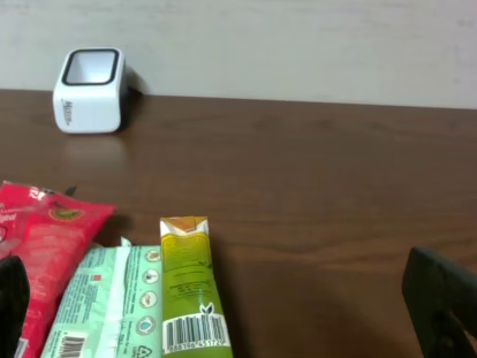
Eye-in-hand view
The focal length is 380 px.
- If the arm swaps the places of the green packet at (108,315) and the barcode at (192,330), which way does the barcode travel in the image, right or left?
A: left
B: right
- A
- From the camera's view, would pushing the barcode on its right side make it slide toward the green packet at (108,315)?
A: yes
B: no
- A
